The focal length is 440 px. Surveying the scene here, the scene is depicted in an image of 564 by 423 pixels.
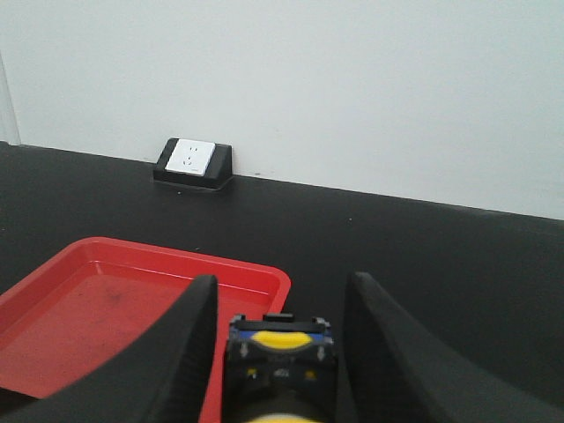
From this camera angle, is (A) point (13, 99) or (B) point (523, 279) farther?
(A) point (13, 99)

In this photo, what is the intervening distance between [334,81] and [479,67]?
25.4 cm

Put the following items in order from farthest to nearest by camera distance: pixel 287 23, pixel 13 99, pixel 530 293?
pixel 13 99, pixel 287 23, pixel 530 293

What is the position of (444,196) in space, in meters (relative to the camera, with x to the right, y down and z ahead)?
(0.328, -0.003, 0.876)

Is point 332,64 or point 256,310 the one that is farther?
point 332,64

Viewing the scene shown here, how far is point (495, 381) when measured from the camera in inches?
2.80

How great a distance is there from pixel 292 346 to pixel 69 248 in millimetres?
591

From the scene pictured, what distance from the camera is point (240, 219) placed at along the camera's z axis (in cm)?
78.9

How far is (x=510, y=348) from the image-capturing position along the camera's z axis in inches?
20.64

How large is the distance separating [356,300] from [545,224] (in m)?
0.854

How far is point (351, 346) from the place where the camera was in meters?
0.110

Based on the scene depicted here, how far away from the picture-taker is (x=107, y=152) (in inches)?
41.41

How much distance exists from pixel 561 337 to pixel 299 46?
2.045ft

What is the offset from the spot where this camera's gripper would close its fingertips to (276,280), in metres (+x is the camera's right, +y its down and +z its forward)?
(-0.006, 0.082, 0.464)

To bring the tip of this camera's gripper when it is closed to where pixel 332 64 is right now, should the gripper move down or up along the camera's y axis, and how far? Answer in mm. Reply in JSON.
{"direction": "up", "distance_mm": 280}

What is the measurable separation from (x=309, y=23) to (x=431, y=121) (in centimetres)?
29.0

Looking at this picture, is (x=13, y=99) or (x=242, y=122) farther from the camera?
(x=13, y=99)

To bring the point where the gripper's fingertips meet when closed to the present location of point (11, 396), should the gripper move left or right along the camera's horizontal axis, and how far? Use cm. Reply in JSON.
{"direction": "left", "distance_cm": 27.0}

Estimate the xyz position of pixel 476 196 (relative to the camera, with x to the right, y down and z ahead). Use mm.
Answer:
(383, -2, 859)

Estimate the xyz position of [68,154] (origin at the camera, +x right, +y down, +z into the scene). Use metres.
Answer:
(-0.509, -0.102, 1.052)

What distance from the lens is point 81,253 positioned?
0.638 m

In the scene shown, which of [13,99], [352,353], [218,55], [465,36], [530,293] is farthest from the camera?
[13,99]

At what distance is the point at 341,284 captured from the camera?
0.625 metres

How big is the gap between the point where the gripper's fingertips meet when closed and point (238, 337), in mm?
15

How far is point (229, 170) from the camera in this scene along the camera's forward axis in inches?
37.53

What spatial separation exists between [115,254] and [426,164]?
59.1 cm

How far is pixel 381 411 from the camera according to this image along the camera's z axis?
8.7 centimetres
